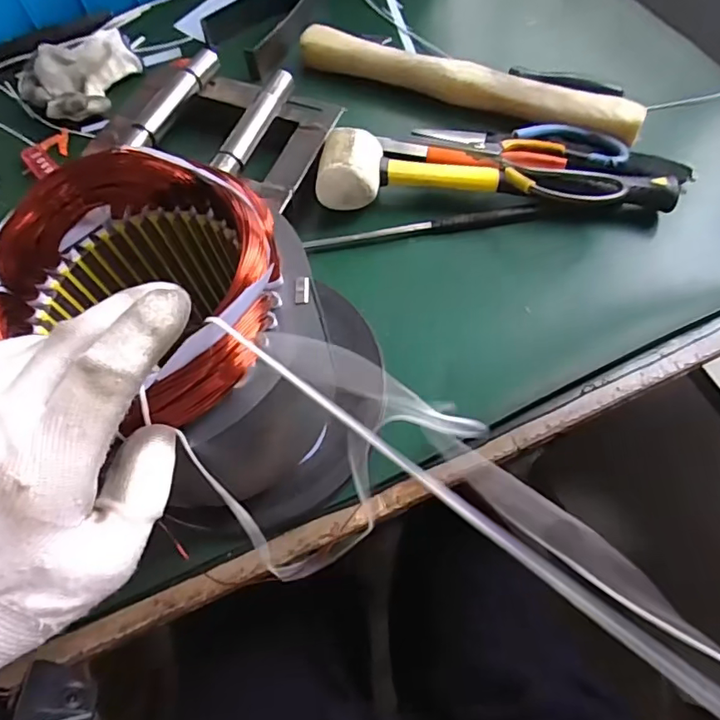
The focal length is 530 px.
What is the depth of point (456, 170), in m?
0.406
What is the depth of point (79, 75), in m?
0.504
